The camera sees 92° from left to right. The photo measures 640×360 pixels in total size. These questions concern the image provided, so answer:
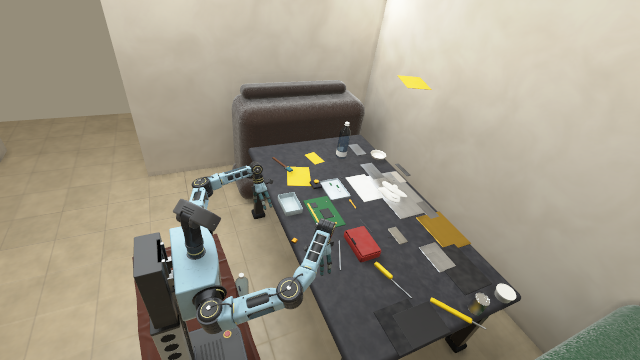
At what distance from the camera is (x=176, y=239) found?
4.030ft

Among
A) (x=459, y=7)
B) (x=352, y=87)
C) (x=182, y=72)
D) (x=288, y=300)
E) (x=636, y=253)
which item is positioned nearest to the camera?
(x=288, y=300)

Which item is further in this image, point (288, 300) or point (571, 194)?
point (571, 194)

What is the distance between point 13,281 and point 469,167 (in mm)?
3598

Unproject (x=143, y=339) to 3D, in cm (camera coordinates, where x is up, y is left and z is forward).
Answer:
(-104.8, 116.0, 202.9)

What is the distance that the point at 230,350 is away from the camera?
5.954 ft

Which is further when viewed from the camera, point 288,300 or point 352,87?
point 352,87

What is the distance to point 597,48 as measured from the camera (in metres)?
1.713

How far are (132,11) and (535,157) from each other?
10.408 ft

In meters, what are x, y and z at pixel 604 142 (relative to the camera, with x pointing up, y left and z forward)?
(0.213, -1.616, 1.753)

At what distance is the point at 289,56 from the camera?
3138 mm

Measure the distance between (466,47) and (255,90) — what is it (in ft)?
5.946

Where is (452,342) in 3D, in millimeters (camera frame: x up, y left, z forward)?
(-1168, -952, 2219)

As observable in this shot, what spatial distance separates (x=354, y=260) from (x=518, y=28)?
6.197ft

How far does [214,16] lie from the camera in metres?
2.657

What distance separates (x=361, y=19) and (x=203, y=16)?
156.5cm

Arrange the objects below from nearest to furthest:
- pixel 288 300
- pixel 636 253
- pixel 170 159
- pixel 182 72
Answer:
pixel 288 300 < pixel 636 253 < pixel 182 72 < pixel 170 159

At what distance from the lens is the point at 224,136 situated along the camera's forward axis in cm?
338.1

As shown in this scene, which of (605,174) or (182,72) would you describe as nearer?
(605,174)

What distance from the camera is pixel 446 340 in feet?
7.377

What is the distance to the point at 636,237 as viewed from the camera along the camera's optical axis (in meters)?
1.693

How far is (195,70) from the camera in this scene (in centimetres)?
285.5

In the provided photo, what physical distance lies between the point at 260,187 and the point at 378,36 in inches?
99.31
